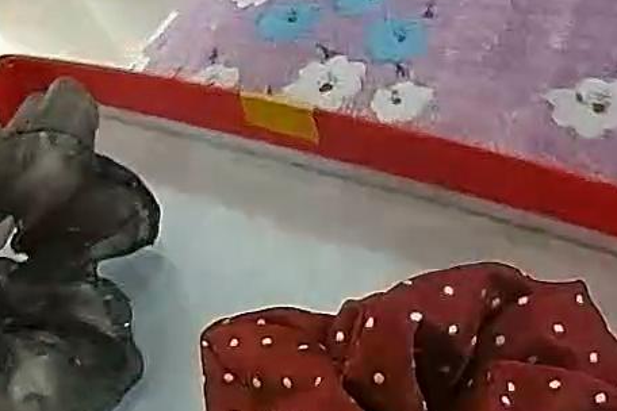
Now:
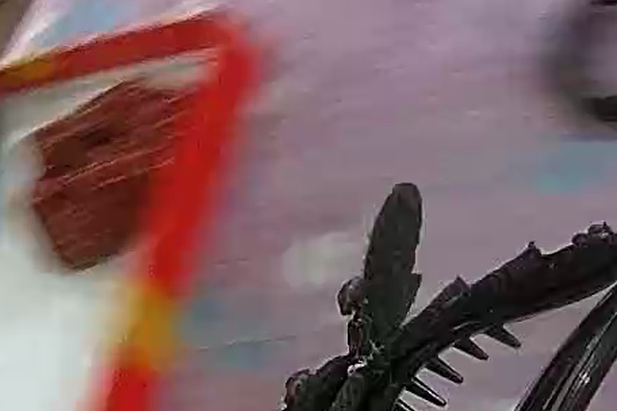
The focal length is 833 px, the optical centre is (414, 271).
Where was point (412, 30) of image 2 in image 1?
out of view
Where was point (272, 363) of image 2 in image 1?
out of view
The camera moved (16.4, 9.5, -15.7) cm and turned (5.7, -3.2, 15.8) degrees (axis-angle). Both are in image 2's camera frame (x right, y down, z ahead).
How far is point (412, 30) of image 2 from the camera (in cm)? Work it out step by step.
In image 1: out of view, so can't triangulate
Estimated depth: about 31.7 cm
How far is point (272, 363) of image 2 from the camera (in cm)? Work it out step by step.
In image 1: out of view, so can't triangulate
Estimated depth: about 27.5 cm
